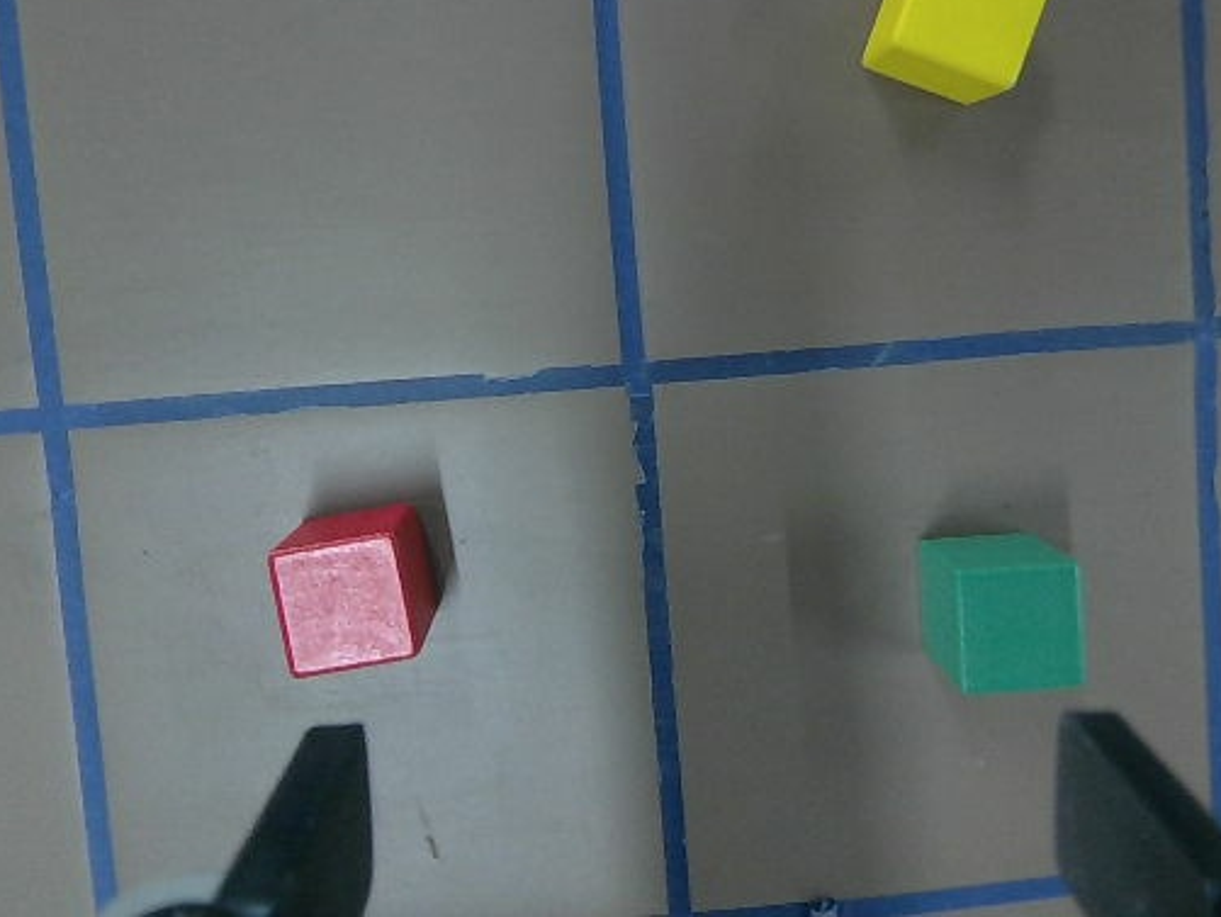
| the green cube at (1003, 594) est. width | 62 millimetres |
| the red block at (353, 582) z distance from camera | 418 millimetres |
